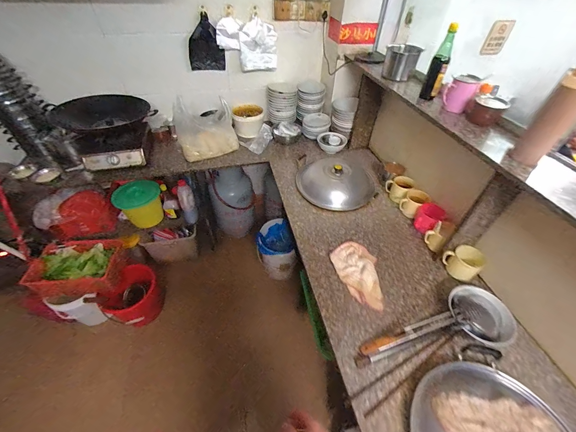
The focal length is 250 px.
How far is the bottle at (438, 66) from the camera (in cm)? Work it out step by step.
Edges: (454, 22), (426, 100)
Real size ~ 29.7 cm
Size in the image = sqrt((454 - 426)**2 + (100 - 22)**2) = 83 px
Depth = focal length * real size / size in the image = 250 * 29.7 / 83 = 89.5 cm
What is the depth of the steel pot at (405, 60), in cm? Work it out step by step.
Edges: (386, 50), (424, 50)
Real size ~ 16.6 cm
Size in the image = 424 - 386 = 38 px
Depth = focal length * real size / size in the image = 250 * 16.6 / 38 = 109.2 cm
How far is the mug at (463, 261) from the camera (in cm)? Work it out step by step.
Edges: (441, 260), (485, 260)
Real size ~ 16.2 cm
Size in the image = 485 - 441 = 44 px
Depth = focal length * real size / size in the image = 250 * 16.2 / 44 = 92.0 cm
